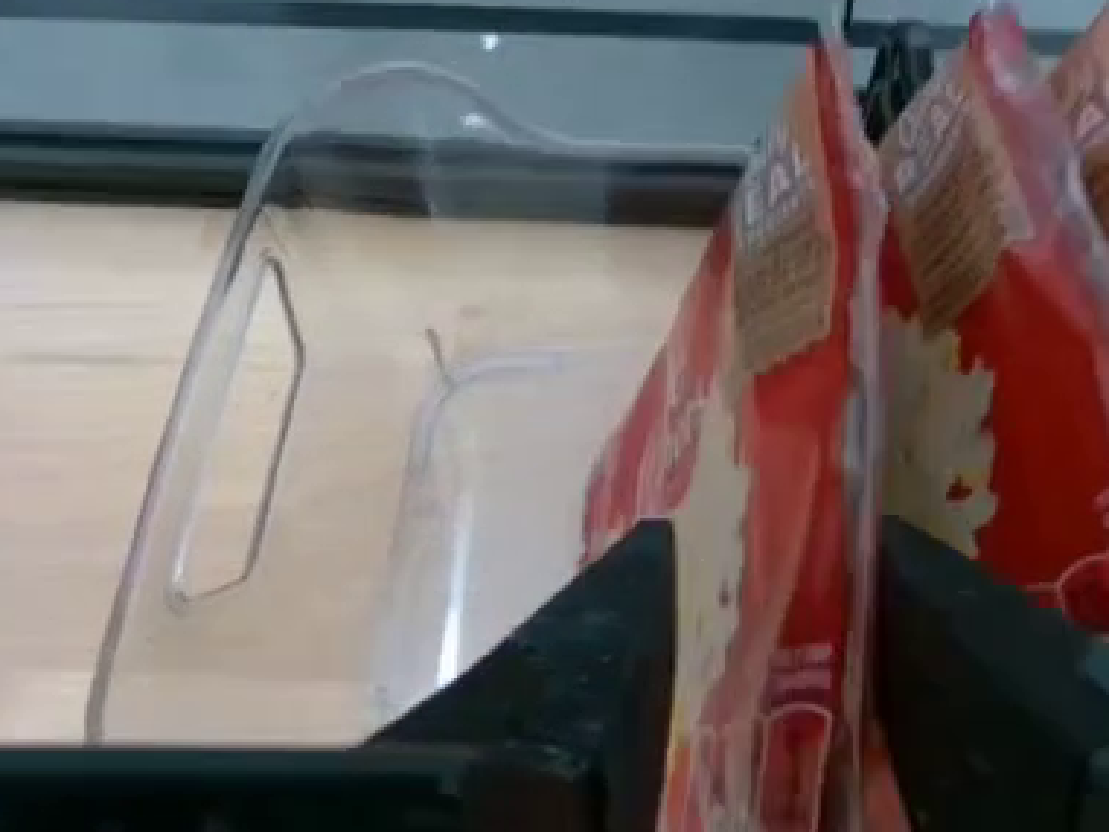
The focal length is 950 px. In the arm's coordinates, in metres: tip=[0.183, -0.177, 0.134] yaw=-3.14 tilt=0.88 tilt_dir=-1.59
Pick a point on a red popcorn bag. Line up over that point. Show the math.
Red popcorn bag: pixel (740, 449)
Going straight down, the gripper lands at: (760, 549)
Offset right in the picture ≈ -0.001 m
Offset up in the picture ≈ 0.015 m
Picture right, in the arm's axes = (cos(yaw), sin(yaw)) = (cos(-3.14), sin(-3.14)) = (-1.000, -0.002)
Picture up, in the arm's axes = (-sin(yaw), cos(yaw)) = (0.002, -1.000)
Move = offset right · picture right + offset up · picture up = -0.001 · (-1.000, -0.002) + 0.015 · (0.002, -1.000) = (0.001, -0.015) m
New position = tip + move = (0.183, -0.177) + (0.001, -0.015) = (0.184, -0.192) m
Distance to move = √(0.001² + (-0.015)²) = 0.015 m
Already lined up (within 0.02 m)? 0.015 < 0.02, so yes
